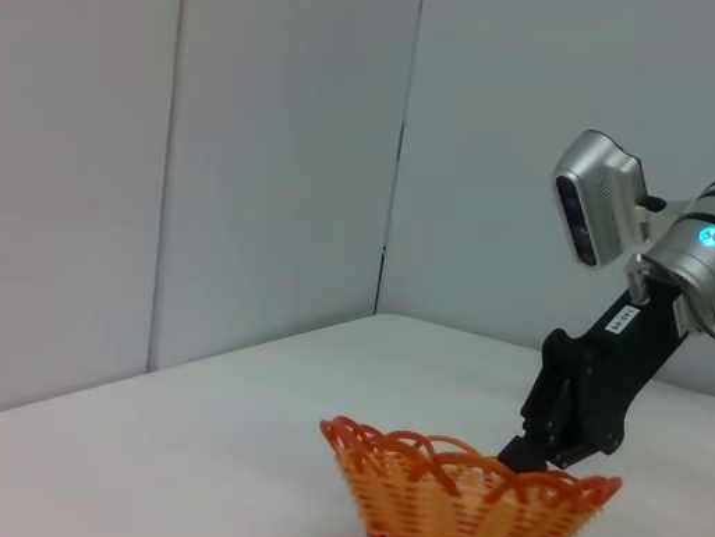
which one closer to camera, the point at column 372, row 41 or the basket at column 467, row 509?
The basket at column 467, row 509

what depth is the point at column 271, row 458 at
Round it.
Approximately 0.53 m

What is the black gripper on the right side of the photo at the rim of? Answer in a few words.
An orange woven basket

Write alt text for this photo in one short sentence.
A silver and black robot arm reaches down to an orange woven basket on a white surface.

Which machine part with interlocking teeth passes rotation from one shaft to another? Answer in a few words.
A gear

What is the Euclidean distance between the point at column 397, row 276 and the basket at column 467, row 509? Round it.
Approximately 0.64 m

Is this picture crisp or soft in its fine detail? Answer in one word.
Soft

